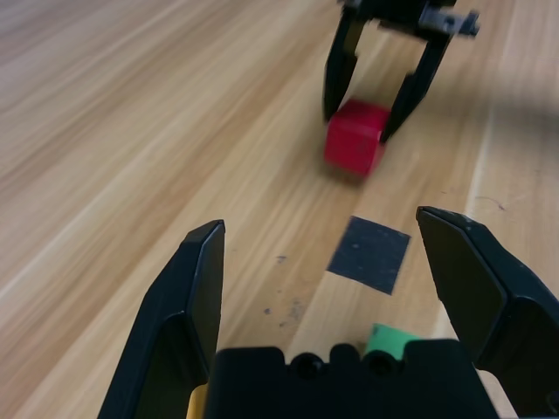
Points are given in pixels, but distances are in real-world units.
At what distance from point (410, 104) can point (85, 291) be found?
10.54 inches

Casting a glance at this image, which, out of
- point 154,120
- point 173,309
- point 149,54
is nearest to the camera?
point 173,309

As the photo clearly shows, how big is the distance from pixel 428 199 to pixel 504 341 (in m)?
0.226

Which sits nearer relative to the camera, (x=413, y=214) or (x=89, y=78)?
(x=413, y=214)

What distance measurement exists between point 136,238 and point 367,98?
27.1cm

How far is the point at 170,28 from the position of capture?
1.568ft

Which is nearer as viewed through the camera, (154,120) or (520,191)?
(520,191)

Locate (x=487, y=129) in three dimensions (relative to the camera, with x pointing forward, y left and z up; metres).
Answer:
(0.330, -0.201, 0.078)

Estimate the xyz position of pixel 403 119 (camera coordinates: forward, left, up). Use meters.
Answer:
(0.237, -0.086, 0.063)

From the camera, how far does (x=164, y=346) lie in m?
0.073

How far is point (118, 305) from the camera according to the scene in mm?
247

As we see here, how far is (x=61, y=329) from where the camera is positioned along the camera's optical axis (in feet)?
0.779

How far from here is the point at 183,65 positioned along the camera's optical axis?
423 mm

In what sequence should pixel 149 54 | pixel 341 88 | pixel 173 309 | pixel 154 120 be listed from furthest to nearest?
1. pixel 149 54
2. pixel 154 120
3. pixel 341 88
4. pixel 173 309

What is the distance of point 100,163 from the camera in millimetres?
334

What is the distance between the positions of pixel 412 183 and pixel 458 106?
0.393ft

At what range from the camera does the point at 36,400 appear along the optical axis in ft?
0.691

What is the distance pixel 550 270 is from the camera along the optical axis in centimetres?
24.0

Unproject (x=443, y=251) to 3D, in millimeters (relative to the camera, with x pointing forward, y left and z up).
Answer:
(103, -49, -12)

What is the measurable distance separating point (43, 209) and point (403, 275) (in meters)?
0.306

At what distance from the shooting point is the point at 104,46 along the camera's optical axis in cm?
45.4

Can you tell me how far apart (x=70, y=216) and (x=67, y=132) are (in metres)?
0.115
